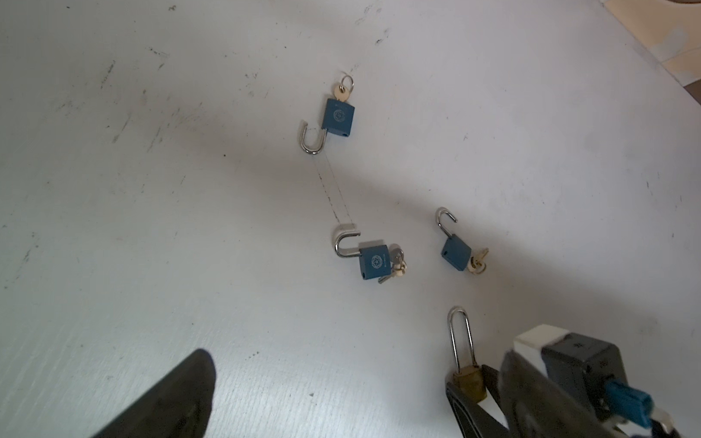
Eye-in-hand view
the spot at (534, 214) depth ... 0.333 m
the spot at (476, 42) depth ... 0.318 m
the spot at (123, 293) depth ... 0.192 m
the spot at (455, 48) depth ... 0.307 m
the spot at (133, 343) depth ... 0.193 m
